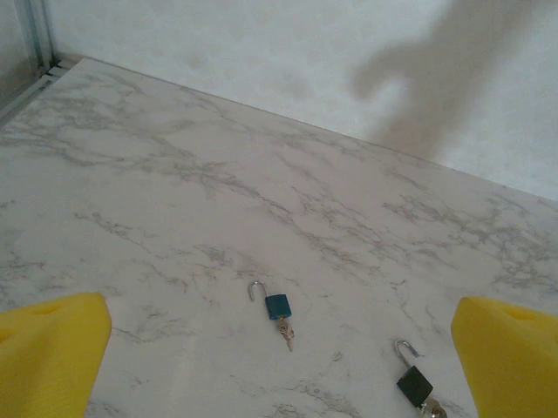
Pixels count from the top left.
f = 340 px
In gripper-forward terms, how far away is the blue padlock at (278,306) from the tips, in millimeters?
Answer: I'd say 204 mm.
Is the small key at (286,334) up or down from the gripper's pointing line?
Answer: To aim directly at the small key at (286,334), the end effector must shift, in its own frame, down.
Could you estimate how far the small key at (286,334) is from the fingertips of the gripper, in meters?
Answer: About 0.287 m.
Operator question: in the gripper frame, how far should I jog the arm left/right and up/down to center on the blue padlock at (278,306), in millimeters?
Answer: It's 4 mm left and 206 mm down in the gripper's frame.
